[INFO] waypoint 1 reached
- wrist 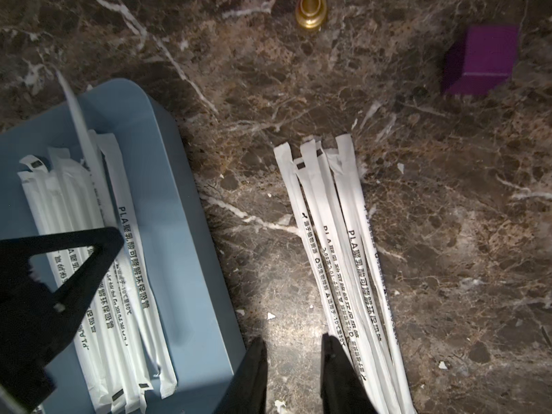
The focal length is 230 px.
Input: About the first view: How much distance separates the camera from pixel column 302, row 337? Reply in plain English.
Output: The depth is 0.206 m.
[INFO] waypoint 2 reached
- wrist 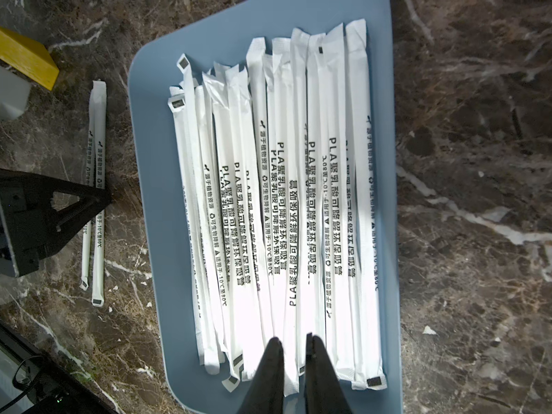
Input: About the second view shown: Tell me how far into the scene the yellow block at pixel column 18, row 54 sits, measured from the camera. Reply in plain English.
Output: Looks like 0.275 m.
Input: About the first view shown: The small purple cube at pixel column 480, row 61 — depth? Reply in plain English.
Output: 0.141 m.
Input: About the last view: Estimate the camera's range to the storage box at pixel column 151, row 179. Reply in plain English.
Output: About 0.196 m.
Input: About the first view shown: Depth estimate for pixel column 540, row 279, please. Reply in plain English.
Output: Looks like 0.163 m.
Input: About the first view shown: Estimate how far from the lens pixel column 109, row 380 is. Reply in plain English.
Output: Roughly 0.239 m.
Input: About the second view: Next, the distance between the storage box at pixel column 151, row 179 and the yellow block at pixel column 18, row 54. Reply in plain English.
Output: Roughly 0.235 m in a straight line.
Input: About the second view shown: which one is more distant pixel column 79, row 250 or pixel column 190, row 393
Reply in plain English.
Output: The farther one is pixel column 79, row 250.
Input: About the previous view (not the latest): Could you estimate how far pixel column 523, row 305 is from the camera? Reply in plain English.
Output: The depth is 0.167 m.
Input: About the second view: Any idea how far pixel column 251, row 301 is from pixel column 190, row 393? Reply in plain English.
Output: Just about 0.094 m.
